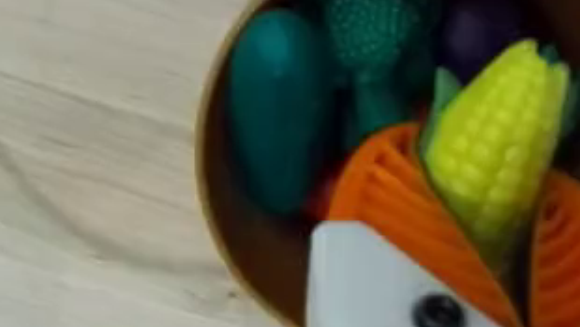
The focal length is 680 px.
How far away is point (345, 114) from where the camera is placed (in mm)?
227

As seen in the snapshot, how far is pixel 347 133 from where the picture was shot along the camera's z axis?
8.95 inches

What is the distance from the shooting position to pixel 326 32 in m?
0.222

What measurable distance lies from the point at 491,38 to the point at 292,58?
0.069 m

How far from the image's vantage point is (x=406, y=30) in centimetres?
22.3

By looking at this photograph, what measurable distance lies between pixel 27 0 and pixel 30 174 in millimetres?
79

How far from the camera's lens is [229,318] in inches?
12.60

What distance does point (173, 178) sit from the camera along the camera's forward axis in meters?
0.313

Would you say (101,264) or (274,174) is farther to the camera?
(101,264)

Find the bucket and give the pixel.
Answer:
[210, 178]

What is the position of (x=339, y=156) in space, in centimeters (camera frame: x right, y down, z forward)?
(1.7, -0.3, 23.1)

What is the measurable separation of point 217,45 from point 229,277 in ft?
0.349

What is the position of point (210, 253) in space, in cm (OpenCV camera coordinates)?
(-3.7, 4.2, 31.6)

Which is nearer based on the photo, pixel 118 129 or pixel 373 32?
pixel 373 32

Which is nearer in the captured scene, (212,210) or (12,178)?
(212,210)

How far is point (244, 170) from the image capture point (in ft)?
0.746

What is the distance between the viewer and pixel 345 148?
0.752 ft

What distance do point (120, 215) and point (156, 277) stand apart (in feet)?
0.109

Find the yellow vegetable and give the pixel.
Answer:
[502,129]
